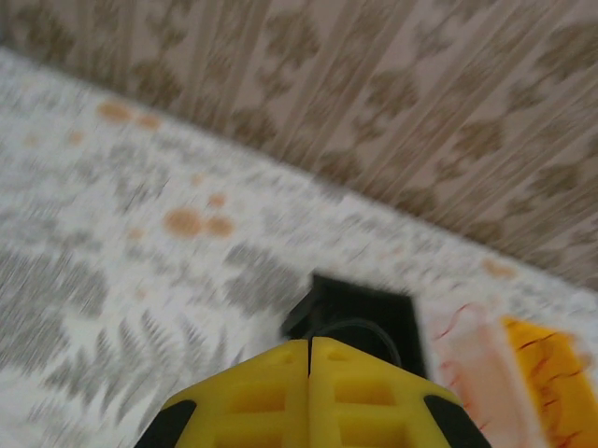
The spot at pixel x=484, y=156 has a depth from the camera of 51 cm.
distance from the spot at pixel x=18, y=408 to the spot at pixel x=529, y=121 is roughly 60 cm
Measured from the camera, the closer of the spot at pixel x=34, y=154 and the spot at pixel x=529, y=121 is the spot at pixel x=34, y=154.
